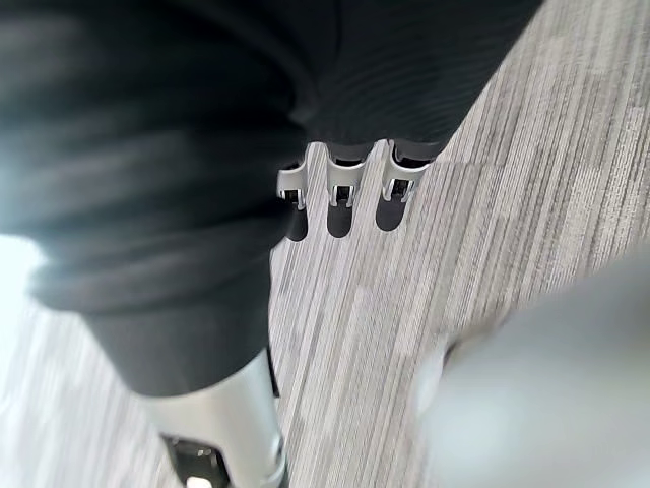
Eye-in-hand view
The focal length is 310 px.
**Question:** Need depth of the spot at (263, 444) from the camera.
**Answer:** 7.2 centimeters.

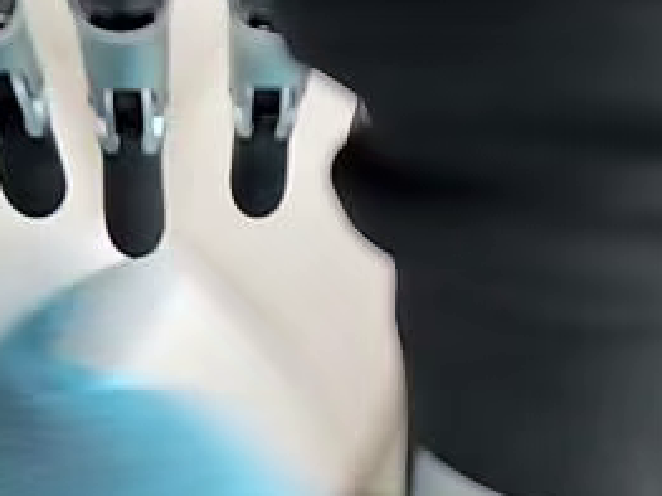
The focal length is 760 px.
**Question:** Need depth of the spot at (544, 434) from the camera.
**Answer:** 6.6 centimeters.

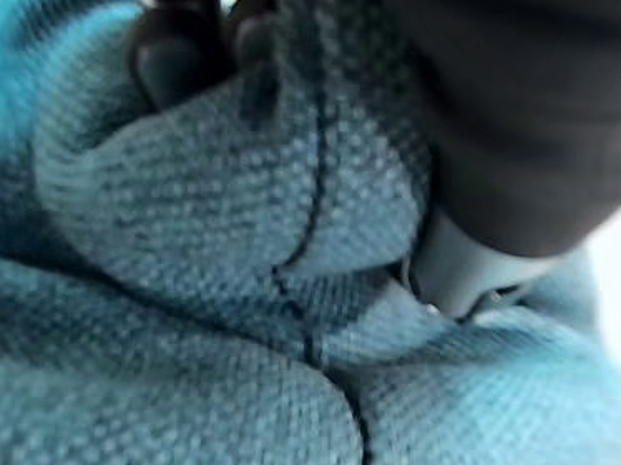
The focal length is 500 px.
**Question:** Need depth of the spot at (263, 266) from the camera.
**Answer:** 7.2 centimeters.

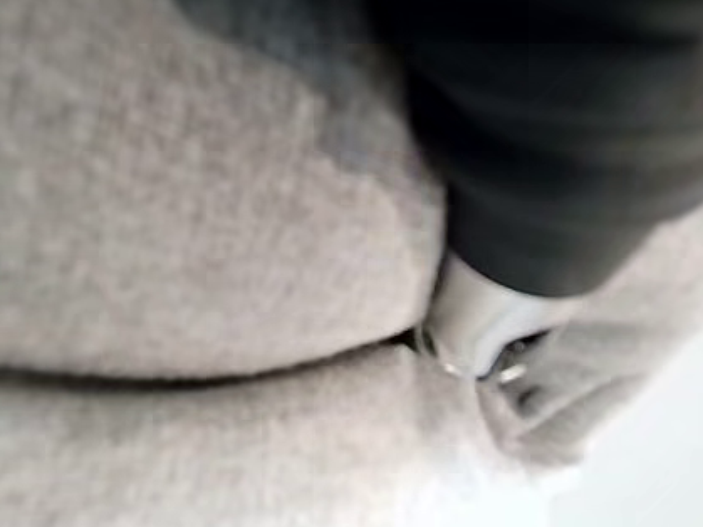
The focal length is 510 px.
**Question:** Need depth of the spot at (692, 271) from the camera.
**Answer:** 8.3 centimeters.

